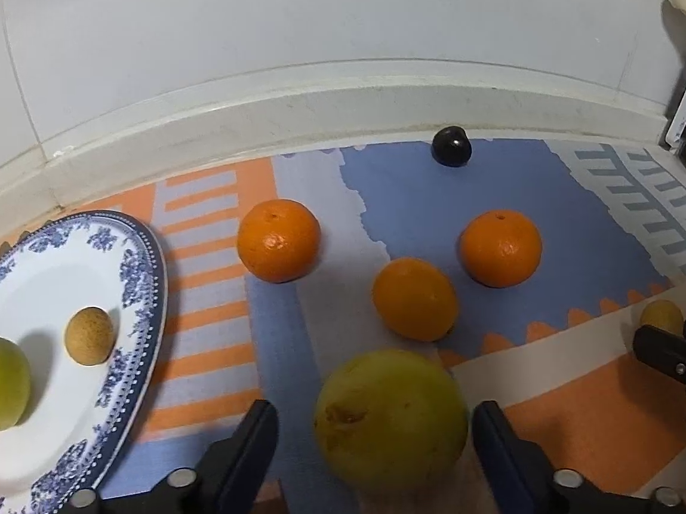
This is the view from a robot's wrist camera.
Horizontally speaking, does the dark berry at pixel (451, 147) need to move left or right to be in the middle of the image?
left
Compared with the dark berry, which side is the blue-rimmed plate at pixel (92, 258) on in the image, left or right?
left
Tell me whether the big yellow-green fruit at pixel (391, 428) is left or right of the small tan fruit at pixel (89, 334) in the image.
right
On screen, relative to the blue-rimmed plate at pixel (92, 258), is the dark berry up or down?
up
